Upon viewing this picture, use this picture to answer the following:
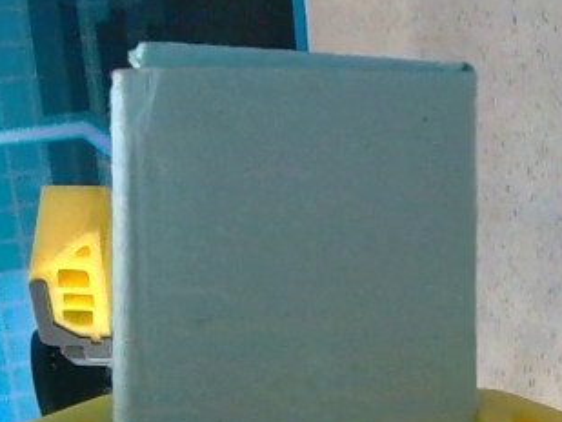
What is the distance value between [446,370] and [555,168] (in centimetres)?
34.9

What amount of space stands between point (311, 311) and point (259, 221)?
1.1cm

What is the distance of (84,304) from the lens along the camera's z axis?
24.6cm

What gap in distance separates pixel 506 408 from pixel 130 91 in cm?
5.6

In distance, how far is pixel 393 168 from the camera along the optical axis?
0.250 feet

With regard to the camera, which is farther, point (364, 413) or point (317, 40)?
point (317, 40)

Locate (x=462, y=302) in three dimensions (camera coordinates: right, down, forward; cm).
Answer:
(2.0, 1.0, 7.9)

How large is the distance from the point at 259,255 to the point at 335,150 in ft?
0.045

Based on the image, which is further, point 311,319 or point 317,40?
point 317,40

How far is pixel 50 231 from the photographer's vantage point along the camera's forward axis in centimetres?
23.3

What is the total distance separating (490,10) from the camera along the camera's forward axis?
436 millimetres

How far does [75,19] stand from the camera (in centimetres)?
78.4

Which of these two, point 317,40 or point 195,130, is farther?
point 317,40

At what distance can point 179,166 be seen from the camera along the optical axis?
0.243ft

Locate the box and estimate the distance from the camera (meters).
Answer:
(293,266), 0.076 meters

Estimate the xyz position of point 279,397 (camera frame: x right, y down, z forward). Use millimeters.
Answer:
(0, 20, 77)

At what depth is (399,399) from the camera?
0.079 m

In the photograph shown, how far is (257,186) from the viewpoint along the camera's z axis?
0.245 ft
